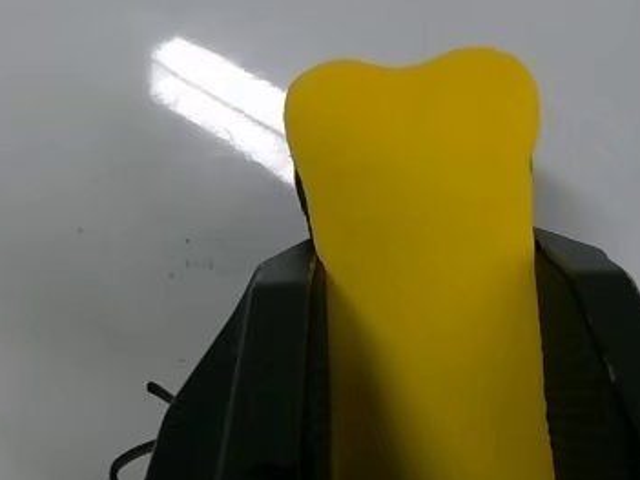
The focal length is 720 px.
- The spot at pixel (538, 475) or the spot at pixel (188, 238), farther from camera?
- the spot at pixel (188, 238)
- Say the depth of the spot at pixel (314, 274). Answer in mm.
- 87 millimetres
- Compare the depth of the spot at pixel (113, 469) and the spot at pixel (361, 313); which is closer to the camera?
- the spot at pixel (361, 313)
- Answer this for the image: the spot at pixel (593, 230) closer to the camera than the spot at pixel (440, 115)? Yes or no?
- no
